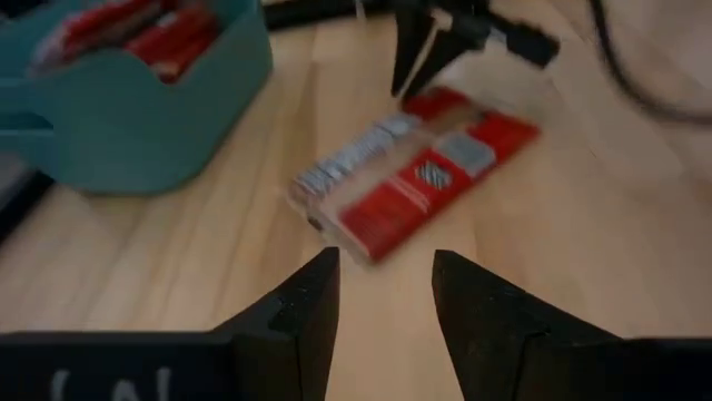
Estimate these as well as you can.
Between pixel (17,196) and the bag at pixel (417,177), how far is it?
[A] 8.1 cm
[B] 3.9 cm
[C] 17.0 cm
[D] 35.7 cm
D
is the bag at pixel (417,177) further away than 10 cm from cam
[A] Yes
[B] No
A
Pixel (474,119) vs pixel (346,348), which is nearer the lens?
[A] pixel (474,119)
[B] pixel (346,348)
B
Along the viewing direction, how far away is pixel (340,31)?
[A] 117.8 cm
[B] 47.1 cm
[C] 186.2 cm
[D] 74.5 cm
B
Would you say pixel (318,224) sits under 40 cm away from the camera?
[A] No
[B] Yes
B
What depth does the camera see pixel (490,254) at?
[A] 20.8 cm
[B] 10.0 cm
A
